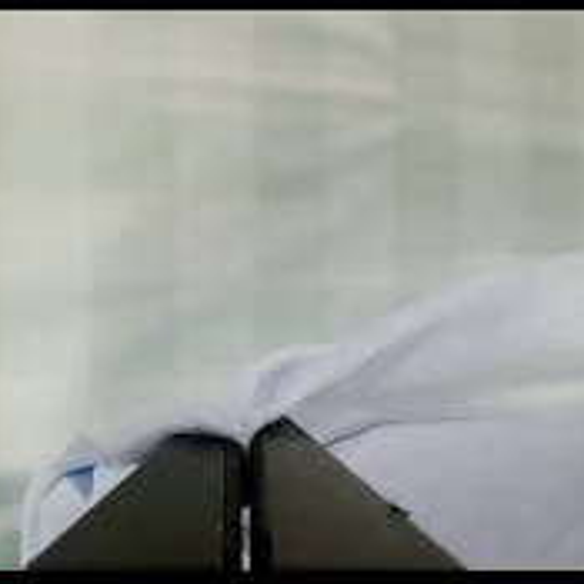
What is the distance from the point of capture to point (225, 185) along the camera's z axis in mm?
379

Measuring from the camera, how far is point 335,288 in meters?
0.397

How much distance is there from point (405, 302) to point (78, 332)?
16.5 centimetres

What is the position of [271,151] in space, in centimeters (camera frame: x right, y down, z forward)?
(-1.0, -6.8, 39.0)

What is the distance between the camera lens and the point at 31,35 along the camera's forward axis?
350 millimetres

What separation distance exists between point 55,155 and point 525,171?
0.252 m

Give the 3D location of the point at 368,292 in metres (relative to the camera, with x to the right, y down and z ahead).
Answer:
(0.038, 0.000, 0.404)

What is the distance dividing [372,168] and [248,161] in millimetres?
66

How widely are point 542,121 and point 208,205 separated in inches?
7.94

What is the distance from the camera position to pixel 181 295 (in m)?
0.367

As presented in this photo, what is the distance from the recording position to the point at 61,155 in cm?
35.1

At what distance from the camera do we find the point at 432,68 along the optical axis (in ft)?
1.407

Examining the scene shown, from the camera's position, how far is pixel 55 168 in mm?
349

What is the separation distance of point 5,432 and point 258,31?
222 millimetres

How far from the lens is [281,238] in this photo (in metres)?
0.388

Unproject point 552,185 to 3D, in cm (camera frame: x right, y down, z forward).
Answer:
(14.4, -5.9, 45.3)

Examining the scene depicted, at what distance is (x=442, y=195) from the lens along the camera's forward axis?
42.5cm

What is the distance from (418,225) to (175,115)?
0.137m
